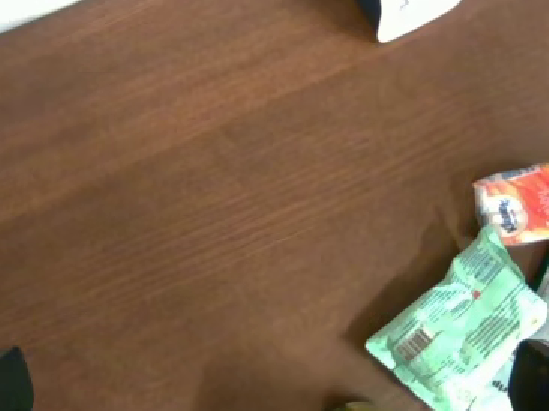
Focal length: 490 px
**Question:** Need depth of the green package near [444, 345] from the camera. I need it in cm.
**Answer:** about 34.0 cm

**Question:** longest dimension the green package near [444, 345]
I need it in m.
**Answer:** about 0.112 m

